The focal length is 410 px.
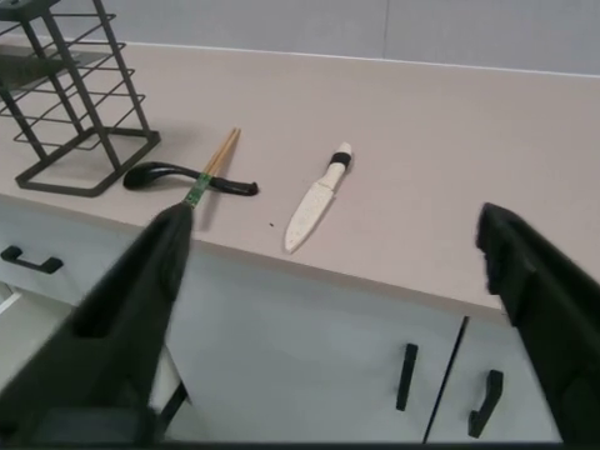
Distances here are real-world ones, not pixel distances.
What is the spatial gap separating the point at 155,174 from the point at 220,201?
86 mm

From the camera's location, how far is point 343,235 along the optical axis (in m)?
0.411

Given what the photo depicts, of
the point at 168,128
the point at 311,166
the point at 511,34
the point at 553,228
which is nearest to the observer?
the point at 553,228

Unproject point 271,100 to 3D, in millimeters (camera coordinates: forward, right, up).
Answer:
(691, -48, 209)

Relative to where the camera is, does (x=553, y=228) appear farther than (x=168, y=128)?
No

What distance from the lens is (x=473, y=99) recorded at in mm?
670

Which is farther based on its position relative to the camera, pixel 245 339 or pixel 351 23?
pixel 351 23

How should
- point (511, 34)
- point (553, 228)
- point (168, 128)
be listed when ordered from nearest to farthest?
point (553, 228)
point (168, 128)
point (511, 34)

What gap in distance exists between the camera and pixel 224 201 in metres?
0.463

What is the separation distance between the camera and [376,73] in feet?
2.562

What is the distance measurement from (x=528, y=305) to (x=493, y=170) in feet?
1.460

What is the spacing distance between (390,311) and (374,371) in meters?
0.119

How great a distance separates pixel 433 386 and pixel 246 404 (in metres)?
0.338

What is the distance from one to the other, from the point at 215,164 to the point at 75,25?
82.9 cm

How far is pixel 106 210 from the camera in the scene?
0.464 meters

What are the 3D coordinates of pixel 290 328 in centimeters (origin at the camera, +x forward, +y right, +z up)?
(47.8, -1.1, -12.2)

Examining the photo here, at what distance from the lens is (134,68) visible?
0.861 m

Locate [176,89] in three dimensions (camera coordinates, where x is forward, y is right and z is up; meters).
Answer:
(0.744, -0.224, 0.245)

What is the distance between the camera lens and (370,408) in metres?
0.535

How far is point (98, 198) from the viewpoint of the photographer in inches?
18.95

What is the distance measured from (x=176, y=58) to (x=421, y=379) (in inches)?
32.09

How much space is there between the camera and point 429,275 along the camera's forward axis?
36.6 cm

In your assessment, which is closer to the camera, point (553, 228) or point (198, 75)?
point (553, 228)
